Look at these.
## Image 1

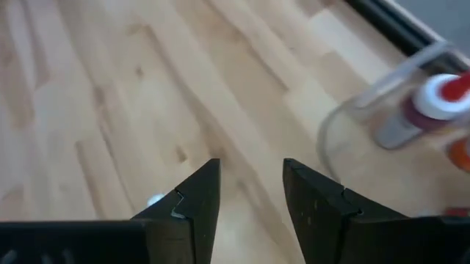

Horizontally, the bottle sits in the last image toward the right.
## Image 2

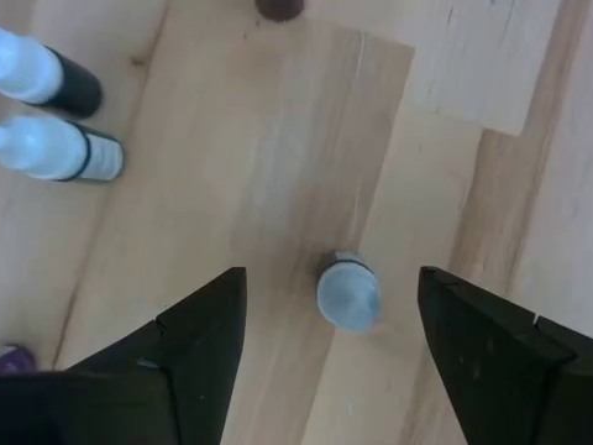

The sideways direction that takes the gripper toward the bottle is left.
